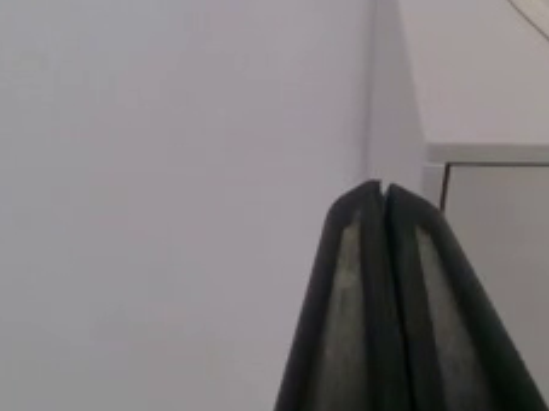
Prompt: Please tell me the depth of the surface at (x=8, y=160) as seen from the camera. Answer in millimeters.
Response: 738 millimeters

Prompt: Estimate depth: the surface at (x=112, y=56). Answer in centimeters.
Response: 67.4 centimeters

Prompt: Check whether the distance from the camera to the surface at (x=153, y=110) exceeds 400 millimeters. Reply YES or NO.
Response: YES

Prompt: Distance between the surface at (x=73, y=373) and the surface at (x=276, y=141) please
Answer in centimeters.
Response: 39.8 centimeters

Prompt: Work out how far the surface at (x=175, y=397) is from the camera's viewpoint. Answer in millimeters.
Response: 943 millimeters

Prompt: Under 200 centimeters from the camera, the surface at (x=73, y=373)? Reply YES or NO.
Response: YES

